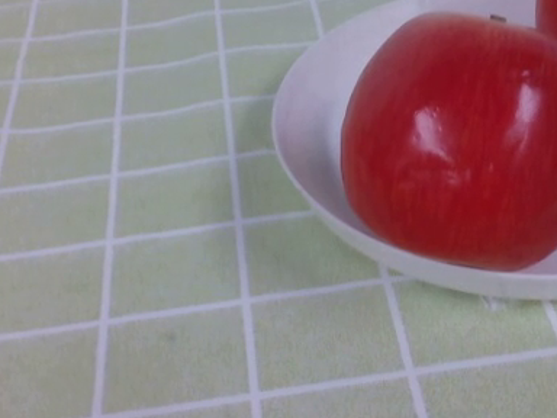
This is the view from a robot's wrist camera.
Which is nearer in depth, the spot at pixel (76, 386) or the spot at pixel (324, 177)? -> The spot at pixel (76, 386)
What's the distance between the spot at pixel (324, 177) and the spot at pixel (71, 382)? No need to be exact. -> 116 millimeters
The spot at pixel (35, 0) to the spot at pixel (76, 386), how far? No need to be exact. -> 271 millimeters
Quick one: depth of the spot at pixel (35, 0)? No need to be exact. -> 477 millimeters
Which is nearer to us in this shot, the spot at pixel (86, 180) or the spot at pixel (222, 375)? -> The spot at pixel (222, 375)
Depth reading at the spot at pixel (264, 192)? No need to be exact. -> 335 millimeters
